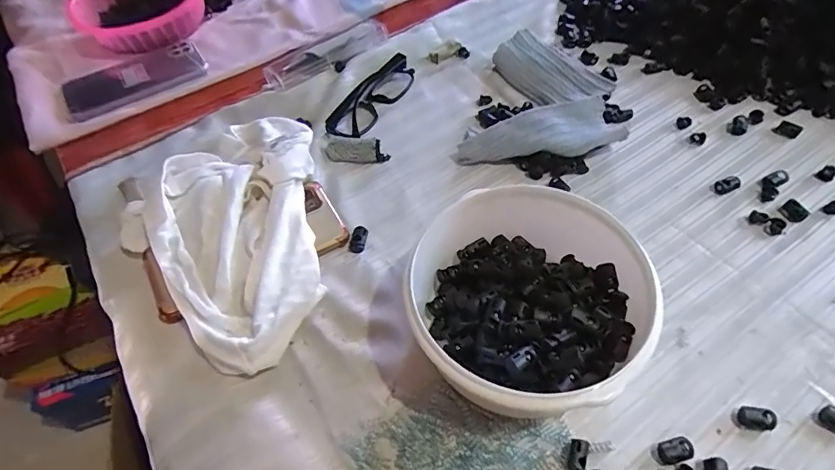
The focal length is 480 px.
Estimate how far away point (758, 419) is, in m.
0.318
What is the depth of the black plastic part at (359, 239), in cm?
43.6
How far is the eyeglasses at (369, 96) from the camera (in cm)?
53.4
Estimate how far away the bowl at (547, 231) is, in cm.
34.6
